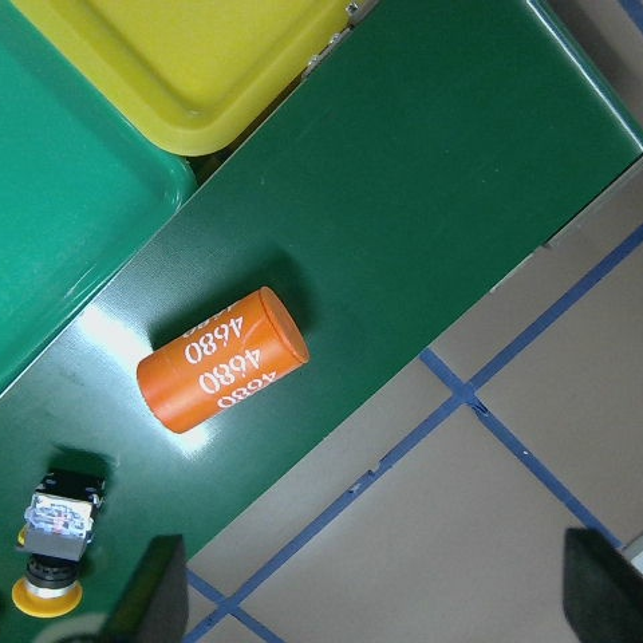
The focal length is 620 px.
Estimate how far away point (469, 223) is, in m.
0.337
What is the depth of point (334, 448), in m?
0.451
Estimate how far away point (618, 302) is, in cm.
43.2
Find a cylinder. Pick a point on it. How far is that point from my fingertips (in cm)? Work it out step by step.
Where the fingertips would meet: at (369, 546), depth ≈ 16.0 cm
Cylinder: at (248, 344), depth ≈ 31.9 cm
Forward = object depth − fingertip depth = 31.9 − 16.0 = 15.9 cm
Right of the fingertips ≈ -5.0 cm
Down from the fingertips ≈ -4.6 cm
Straight-line distance = √(forward² + right² + down²) = √(15.9² + (-5.0)² + (-4.6)²) = 17.3 cm
